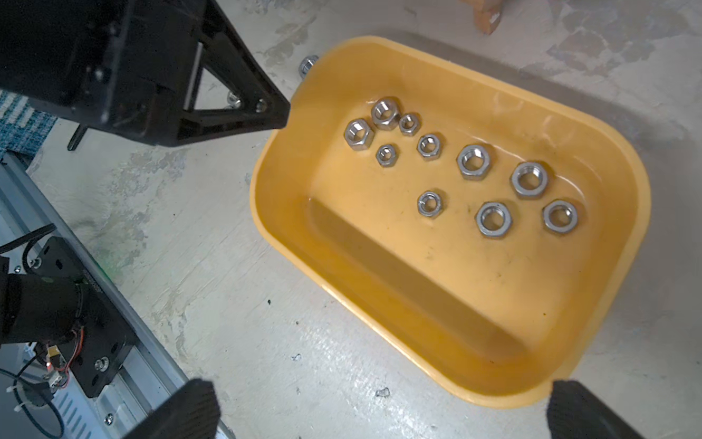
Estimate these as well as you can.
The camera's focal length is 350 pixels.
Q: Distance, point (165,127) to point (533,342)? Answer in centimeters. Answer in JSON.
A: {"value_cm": 24.3}
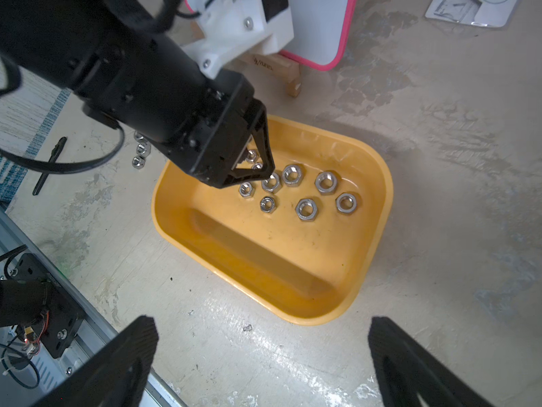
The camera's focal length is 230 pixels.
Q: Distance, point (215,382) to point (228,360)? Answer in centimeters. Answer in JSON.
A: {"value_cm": 2.7}
